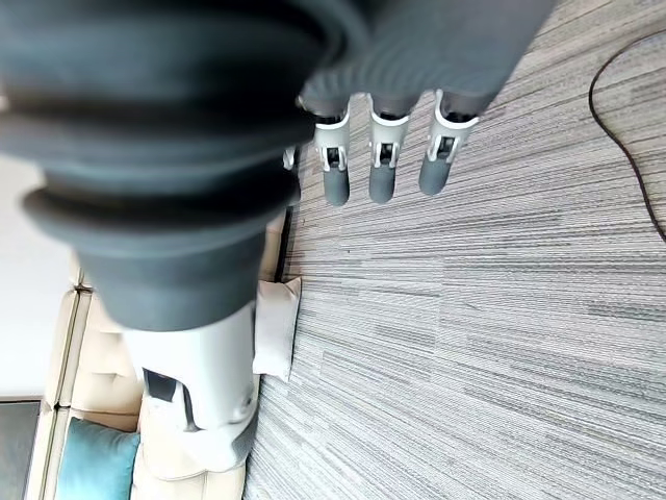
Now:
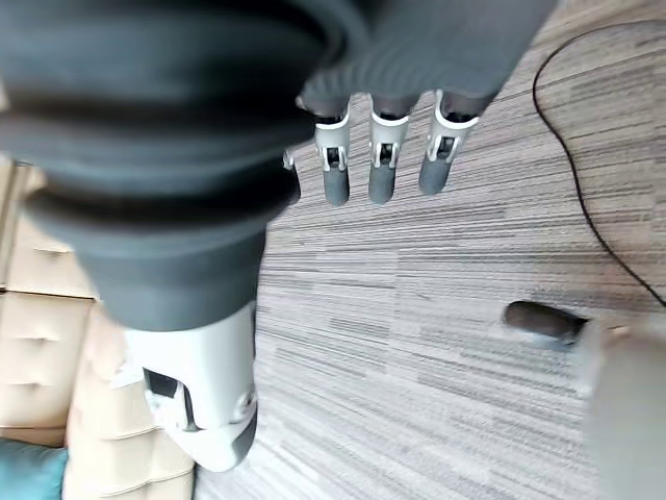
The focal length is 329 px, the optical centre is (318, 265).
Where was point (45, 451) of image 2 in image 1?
[120, 435]
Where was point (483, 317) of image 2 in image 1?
[535, 328]
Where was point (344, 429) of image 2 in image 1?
[389, 436]
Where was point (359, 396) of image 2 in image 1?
[404, 404]
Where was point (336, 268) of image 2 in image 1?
[382, 275]
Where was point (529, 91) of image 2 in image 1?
[585, 94]
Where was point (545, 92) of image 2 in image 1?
[603, 95]
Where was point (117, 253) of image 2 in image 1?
on the gripper
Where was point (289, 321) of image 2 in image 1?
[336, 326]
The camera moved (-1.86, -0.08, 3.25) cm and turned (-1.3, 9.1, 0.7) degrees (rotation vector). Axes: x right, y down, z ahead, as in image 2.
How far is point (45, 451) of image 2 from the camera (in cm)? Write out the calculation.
In image 1: (120, 435)
Lens distortion: small
Without the rotation = (120, 435) rotated by (1.3, -9.1, -0.7) degrees = (46, 448)
Disparity in y = 448 - 451 = -3 px, too small to triangulate
Depth ≈ 129.9 cm
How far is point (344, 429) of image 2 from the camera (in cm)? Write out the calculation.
In image 1: (389, 436)
Lens distortion: small
Without the rotation = (389, 436) rotated by (1.3, -9.1, -0.7) degrees = (337, 423)
Disparity in x = 337 - 344 = -7 px, too small to triangulate
Depth ≈ 85.3 cm
